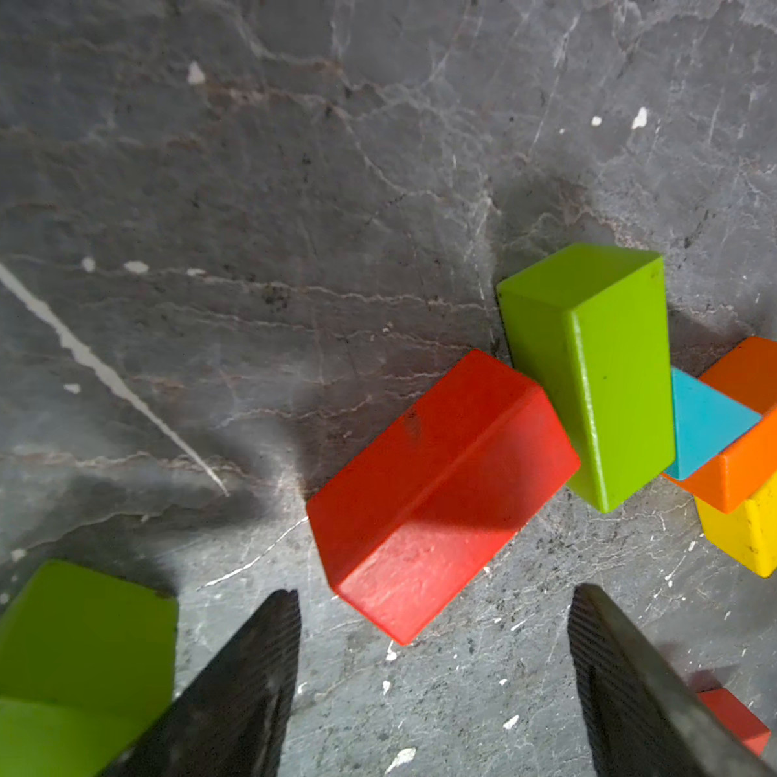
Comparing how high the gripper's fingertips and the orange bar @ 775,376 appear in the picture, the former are lower.
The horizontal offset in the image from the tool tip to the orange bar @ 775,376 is 121mm to the right.
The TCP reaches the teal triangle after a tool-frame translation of 81mm to the right, 20mm up and 47mm forward.
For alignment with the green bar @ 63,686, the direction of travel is left.
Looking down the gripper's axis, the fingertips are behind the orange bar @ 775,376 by 76mm.
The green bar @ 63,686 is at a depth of 73mm.
